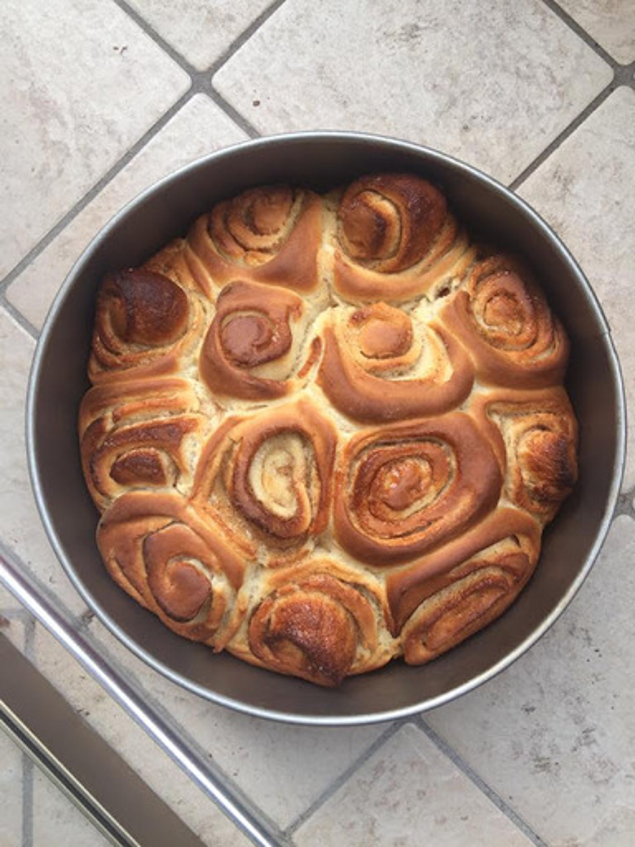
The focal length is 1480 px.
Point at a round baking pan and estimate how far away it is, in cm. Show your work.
Position in the image: (176, 222)
Opposite edges: (52, 311), (602, 540)
Size in pixels = sqrt((602 - 52)^2 + (540 - 311)^2) = 596 px
Physical size ≈ 26.0 cm
Distance = focal length * physical size / size in pixels = 1480 * 26.0 / 596 = 64.6 cm
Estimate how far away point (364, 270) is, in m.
0.633
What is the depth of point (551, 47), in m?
0.730
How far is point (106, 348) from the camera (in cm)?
64.7
